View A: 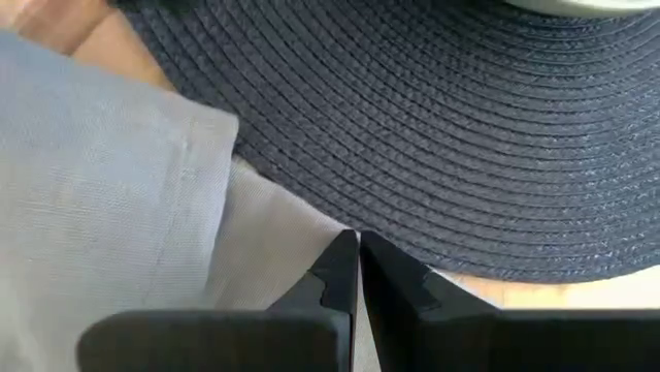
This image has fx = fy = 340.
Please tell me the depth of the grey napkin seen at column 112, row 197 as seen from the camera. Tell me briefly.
Somewhere near 10.2 centimeters.
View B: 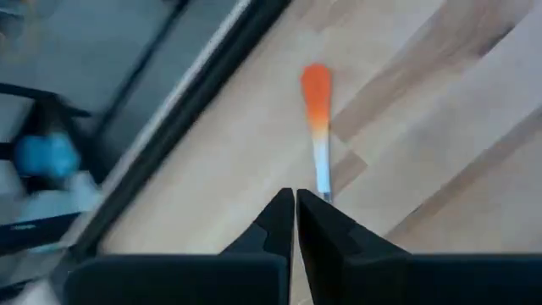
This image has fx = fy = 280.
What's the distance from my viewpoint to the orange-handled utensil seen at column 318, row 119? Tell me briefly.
22.3 centimeters from the camera.
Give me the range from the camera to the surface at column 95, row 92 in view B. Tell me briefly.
121.1 centimeters.
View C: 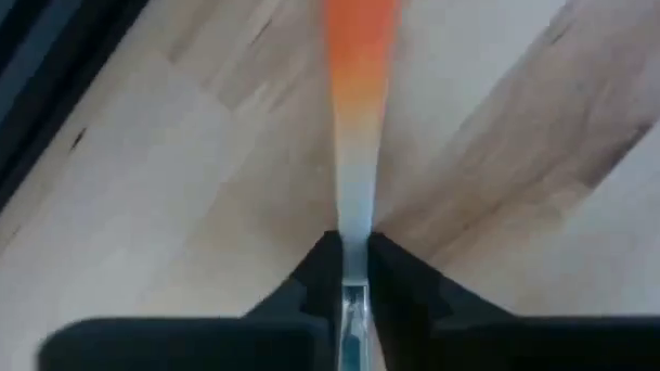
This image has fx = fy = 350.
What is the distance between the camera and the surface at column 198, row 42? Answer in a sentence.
Its depth is about 10.1 centimeters.
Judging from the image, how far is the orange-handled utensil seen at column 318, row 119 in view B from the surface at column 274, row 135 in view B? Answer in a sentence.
I'd say 4.0 centimeters.
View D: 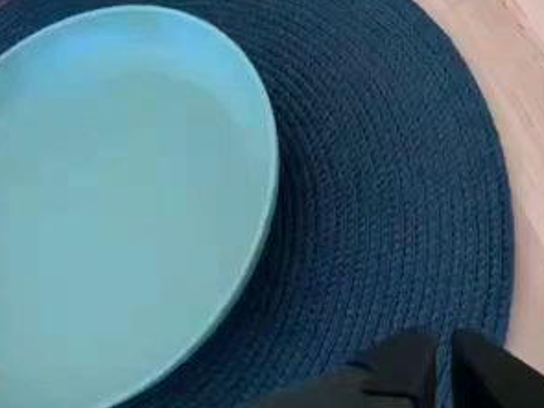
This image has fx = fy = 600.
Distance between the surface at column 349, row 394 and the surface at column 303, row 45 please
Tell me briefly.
Somewhere around 25.8 centimeters.
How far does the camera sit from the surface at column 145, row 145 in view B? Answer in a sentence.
I'd estimate 29.4 centimeters.
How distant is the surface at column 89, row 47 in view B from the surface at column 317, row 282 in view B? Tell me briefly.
approx 153.1 centimeters
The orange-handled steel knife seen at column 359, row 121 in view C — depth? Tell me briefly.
9.8 centimeters, roughly.
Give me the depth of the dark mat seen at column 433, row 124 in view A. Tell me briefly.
About 12.9 centimeters from the camera.
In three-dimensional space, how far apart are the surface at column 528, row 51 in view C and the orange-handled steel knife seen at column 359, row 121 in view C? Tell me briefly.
Around 5.2 centimeters, point to point.
